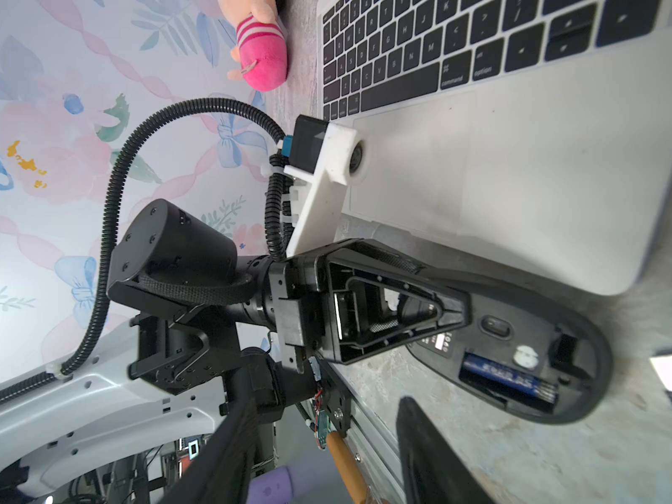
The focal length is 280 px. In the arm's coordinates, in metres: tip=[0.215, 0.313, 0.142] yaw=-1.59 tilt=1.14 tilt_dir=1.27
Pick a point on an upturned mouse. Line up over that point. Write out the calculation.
Upturned mouse: pixel (594, 362)
Spot straight below the gripper: (511, 347)
Gap right in the picture ~ 0.025 m
Gap up in the picture ~ 0.002 m
Picture right, in the arm's axes = (cos(yaw), sin(yaw)) = (cos(-1.59), sin(-1.59)) = (-0.019, -1.000)
Picture up, in the arm's axes = (-sin(yaw), cos(yaw)) = (1.000, -0.019)
Move = gap right * picture right + gap up * picture up = 0.025 * (-0.019, -1.000) + 0.002 * (1.000, -0.019) = (0.002, -0.025) m
Target = tip + move = (0.215, 0.313) + (0.002, -0.025) = (0.217, 0.288) m
Length of the move = sqrt(0.002**2 + (-0.025)**2) = 0.025 m
Already lined up (within 0.02 m)? 0.025 >= 0.02, so no
